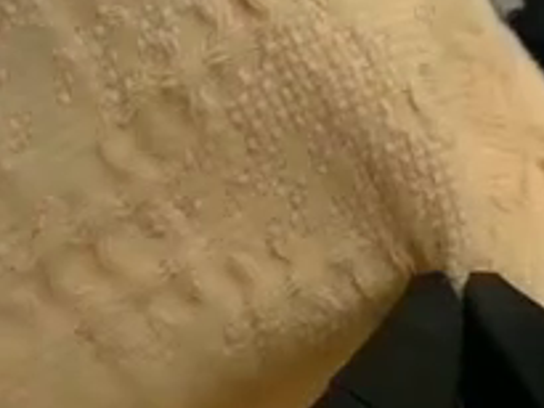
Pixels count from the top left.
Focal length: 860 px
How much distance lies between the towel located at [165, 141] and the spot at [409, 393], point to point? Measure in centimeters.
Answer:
Going straight from the towel located at [165, 141] to the spot at [409, 393] covers 5.5 centimetres.
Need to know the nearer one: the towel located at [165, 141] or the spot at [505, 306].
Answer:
Weighing the towel located at [165, 141] against the spot at [505, 306] for camera distance, the nearer is the spot at [505, 306].
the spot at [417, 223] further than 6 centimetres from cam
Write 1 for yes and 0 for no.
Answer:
1
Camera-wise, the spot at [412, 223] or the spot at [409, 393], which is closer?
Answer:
Comparing the spot at [412, 223] with the spot at [409, 393], the nearer to the camera is the spot at [409, 393].
